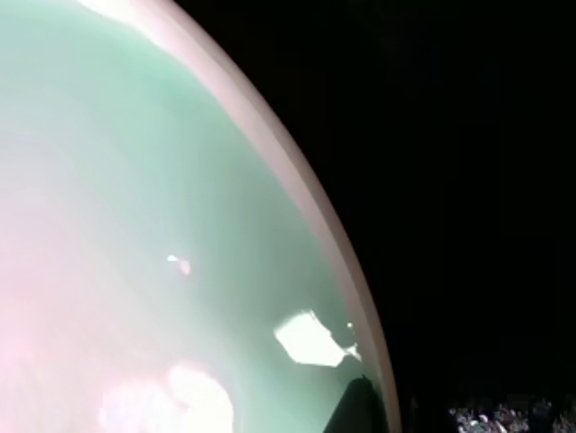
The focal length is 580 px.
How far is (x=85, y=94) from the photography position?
10.5cm

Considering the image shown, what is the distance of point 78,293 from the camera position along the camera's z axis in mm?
113

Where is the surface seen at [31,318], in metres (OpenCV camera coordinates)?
(-0.048, 0.020, 0.119)

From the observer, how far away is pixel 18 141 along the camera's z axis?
0.367ft

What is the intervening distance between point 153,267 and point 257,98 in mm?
35

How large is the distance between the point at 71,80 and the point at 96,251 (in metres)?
0.030

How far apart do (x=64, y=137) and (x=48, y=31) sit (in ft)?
0.059

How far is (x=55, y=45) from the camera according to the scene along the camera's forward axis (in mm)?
105

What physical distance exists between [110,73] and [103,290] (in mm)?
39

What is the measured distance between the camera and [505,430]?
0.309 feet

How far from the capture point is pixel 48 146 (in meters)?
0.109

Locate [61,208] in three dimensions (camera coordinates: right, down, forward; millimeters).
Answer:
(-40, -1, 111)

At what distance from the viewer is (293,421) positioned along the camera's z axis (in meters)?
0.105

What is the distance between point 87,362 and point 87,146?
0.041 meters

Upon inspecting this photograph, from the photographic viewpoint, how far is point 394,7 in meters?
0.086

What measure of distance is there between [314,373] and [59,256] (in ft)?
0.169

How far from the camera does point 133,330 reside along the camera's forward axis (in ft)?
0.363

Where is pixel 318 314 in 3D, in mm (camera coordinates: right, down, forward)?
(5, 17, 98)
